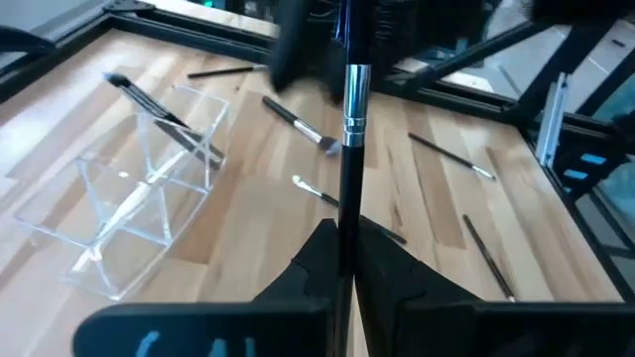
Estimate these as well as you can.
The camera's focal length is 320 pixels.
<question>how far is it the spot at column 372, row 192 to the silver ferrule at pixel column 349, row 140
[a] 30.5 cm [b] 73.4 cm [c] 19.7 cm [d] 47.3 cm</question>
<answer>a</answer>
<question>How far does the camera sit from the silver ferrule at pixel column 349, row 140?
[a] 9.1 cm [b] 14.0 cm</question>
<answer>a</answer>
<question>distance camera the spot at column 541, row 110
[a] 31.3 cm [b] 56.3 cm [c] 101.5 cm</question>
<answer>b</answer>
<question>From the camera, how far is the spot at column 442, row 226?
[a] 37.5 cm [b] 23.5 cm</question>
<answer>a</answer>
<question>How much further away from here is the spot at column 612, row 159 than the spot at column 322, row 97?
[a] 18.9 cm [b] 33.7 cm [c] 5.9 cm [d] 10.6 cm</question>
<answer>d</answer>
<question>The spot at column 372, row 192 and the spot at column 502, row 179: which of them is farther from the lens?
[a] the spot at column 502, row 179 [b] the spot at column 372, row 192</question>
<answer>a</answer>
